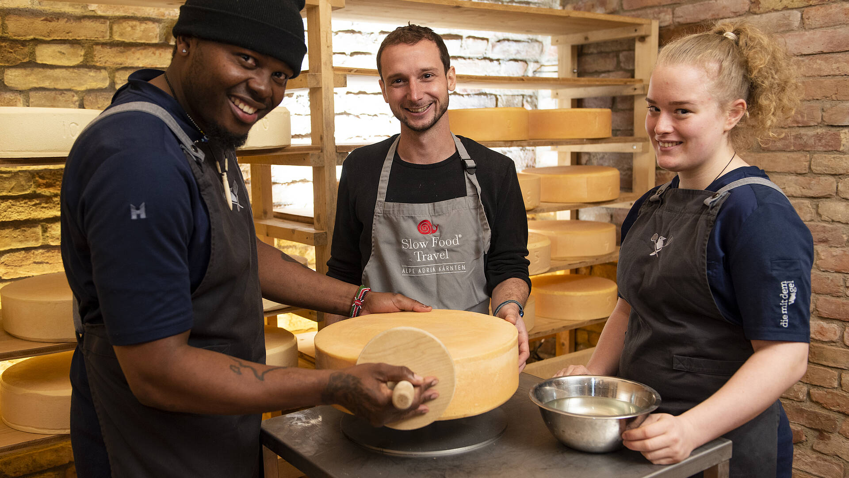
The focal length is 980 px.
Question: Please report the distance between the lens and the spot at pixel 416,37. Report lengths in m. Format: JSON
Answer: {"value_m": 2.51}

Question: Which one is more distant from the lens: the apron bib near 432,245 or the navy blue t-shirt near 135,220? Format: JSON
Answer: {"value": "apron bib"}

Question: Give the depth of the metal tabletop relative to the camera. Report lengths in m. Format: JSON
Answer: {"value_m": 1.77}

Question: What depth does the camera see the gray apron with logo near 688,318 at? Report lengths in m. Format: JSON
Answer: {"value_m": 1.97}

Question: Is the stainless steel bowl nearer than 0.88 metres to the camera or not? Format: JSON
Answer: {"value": false}

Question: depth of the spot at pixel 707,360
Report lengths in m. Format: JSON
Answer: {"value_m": 1.95}

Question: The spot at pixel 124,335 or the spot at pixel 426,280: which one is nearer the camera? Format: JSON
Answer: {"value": "spot at pixel 124,335"}

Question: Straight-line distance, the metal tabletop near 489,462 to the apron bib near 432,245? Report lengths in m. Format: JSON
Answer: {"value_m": 0.89}

